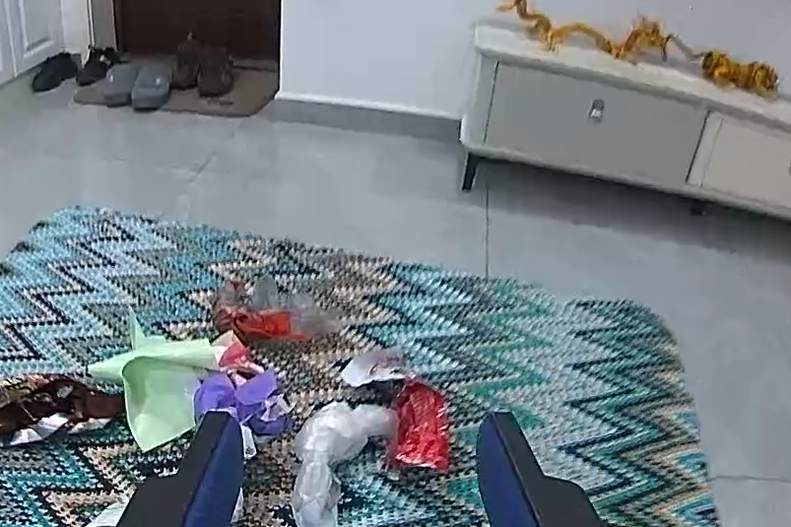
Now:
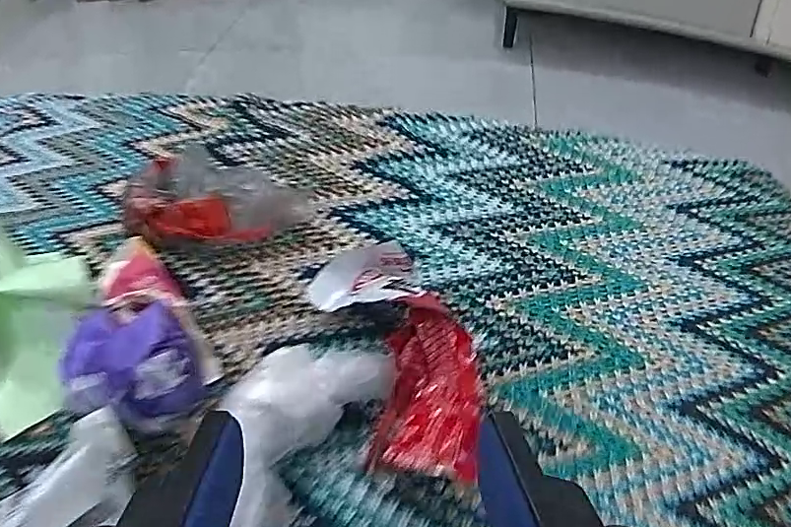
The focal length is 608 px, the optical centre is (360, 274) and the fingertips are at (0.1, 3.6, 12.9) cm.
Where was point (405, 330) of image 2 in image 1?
[401, 399]
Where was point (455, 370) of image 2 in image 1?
[433, 418]
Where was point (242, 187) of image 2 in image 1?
[298, 306]
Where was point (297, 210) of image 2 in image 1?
[330, 324]
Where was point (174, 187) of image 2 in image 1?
[248, 301]
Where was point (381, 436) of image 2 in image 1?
[390, 453]
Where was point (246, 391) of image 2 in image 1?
[316, 422]
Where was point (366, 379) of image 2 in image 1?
[382, 421]
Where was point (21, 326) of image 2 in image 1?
[152, 383]
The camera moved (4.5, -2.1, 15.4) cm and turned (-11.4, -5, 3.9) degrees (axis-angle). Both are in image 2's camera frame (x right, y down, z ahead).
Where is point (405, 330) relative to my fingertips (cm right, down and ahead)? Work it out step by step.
In image 1: (401, 399)
Lens distortion: small
With the camera's turn undone = (401, 399) rotated by (11.4, 5, -3.9) degrees = (458, 272)
Shift in y = 272 - 330 = -58 px
Pixels from centre = 272 - 274 = -2 px
Depth = (focal length · move down - pixels from centre · move ahead) / shift = (608 · (-2.1) - (-2) · 15.4) / (-58) = (-1276.8 - (-30.8)) / (-58) = -1246 / (-58) = 21.5 cm
Right of the camera = (x - centre x) · depth / focal length = (405 - 360) · 21.5 / 608 = 1.6 cm
Down from the camera = (y - centre y) · depth / focal length = (330 - 274) · 21.5 / 608 = 2.0 cm
From the fingertips = (right, down, depth) - fingertips = (1.6, 2.0, 21.5) - (0.1, 3.6, 12.9) = (1.5, -1.6, 8.6) cm
Between the fingers? no
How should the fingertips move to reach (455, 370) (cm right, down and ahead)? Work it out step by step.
In image 1: (433, 418)
Lens distortion: small
With the camera's turn undone = (433, 418) rotated by (11.4, 5, -3.9) degrees = (491, 289)
Shift in y = 289 - 370 = -81 px
Pixels from centre = 289 - 274 = 15 px
Depth = (focal length · move down - pixels from centre · move ahead) / shift = (608 · (-2.1) - 15 · 15.4) / (-81) = (-1276.8 - 231) / (-81) = -1507.8 / (-81) = 18.6 cm
Right of the camera = (x - centre x) · depth / focal length = (455 - 360) · 18.6 / 608 = 2.9 cm
Down from the camera = (y - centre y) · depth / focal length = (370 - 274) · 18.6 / 608 = 2.9 cm
From the fingertips = (right, down, depth) - fingertips = (2.9, 2.9, 18.6) - (0.1, 3.6, 12.9) = (2.8, -0.7, 5.7) cm
Between the fingers? no
